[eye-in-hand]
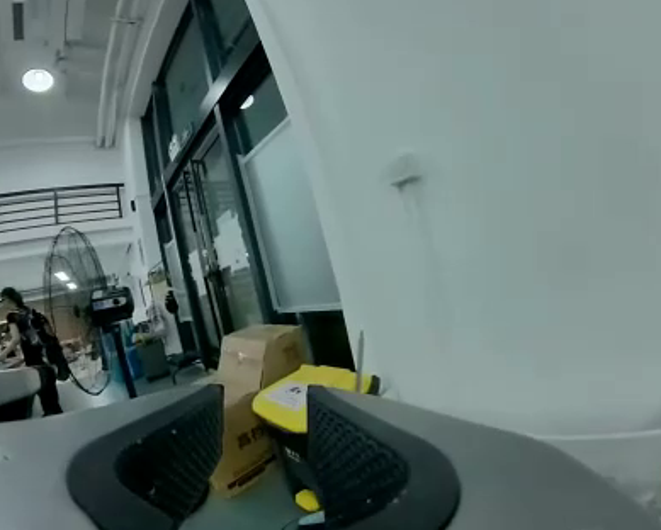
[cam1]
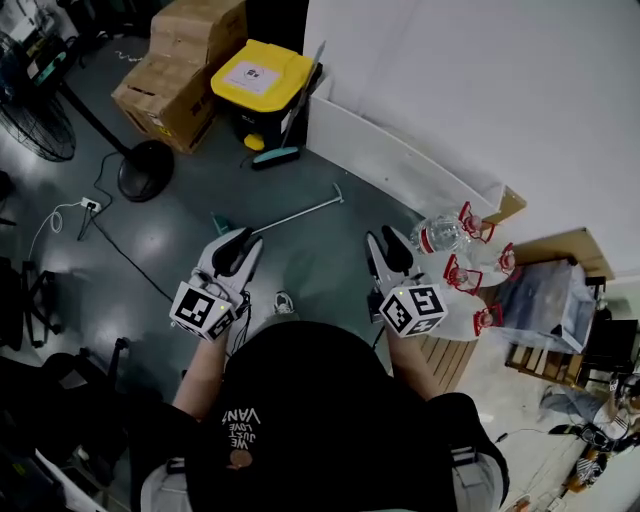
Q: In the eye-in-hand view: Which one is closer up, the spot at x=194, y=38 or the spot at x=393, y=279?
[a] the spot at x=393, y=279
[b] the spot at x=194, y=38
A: [a]
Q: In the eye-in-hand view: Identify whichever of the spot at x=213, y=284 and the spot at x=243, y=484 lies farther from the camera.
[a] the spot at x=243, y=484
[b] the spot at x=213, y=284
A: [b]
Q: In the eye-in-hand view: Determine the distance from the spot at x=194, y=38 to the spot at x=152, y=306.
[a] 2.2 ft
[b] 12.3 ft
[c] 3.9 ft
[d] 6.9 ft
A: [b]
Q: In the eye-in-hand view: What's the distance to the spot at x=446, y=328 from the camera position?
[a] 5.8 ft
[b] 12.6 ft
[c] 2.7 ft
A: [c]
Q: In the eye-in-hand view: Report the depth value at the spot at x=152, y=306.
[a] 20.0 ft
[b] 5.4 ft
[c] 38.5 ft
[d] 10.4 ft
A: [d]
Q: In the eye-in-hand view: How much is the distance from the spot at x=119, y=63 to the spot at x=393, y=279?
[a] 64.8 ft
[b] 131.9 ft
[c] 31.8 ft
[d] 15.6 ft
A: [d]
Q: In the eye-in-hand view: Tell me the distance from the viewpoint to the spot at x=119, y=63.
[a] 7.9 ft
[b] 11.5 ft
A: [a]
